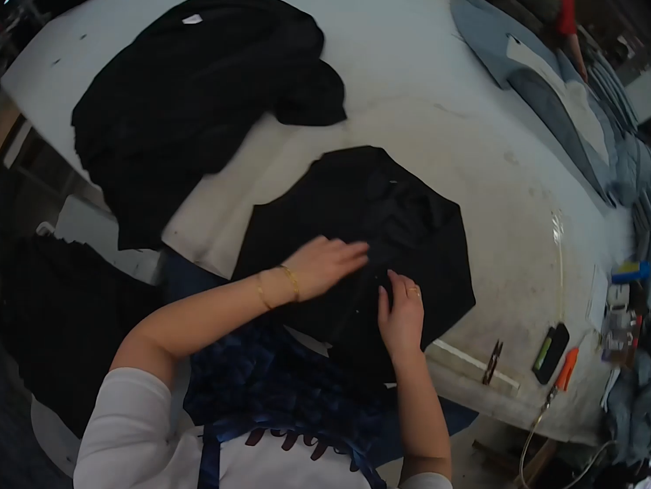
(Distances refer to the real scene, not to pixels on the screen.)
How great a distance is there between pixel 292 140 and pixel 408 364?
0.444 m

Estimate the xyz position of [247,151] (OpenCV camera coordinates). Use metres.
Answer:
(-0.149, -0.179, 0.479)

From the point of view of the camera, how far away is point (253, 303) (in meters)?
0.344

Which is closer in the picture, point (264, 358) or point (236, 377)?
point (236, 377)

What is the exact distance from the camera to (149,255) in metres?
0.508

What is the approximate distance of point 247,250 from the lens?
443mm

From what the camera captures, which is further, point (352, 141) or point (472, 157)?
point (472, 157)

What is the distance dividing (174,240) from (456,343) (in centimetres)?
57.8

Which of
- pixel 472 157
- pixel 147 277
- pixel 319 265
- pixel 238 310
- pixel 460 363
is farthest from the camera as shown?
pixel 472 157

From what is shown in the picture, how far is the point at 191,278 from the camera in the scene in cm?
51.9

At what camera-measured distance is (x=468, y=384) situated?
17.81 inches

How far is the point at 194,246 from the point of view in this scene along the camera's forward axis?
0.443 metres

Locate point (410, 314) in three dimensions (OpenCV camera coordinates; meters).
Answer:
(0.126, 0.102, 0.376)

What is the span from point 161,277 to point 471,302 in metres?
0.656

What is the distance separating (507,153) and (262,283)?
2.366 ft

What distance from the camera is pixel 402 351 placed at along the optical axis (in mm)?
365

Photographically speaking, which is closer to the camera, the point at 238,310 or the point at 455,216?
the point at 238,310

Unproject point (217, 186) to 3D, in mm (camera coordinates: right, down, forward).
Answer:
(-200, -110, 464)

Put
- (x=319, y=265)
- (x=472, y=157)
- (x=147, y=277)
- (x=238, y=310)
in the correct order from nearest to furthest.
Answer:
(x=238, y=310)
(x=319, y=265)
(x=147, y=277)
(x=472, y=157)

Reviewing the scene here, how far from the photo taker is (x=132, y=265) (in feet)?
1.625

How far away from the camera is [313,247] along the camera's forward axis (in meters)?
0.407

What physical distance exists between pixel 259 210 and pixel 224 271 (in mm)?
122

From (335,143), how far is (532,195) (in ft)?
1.857
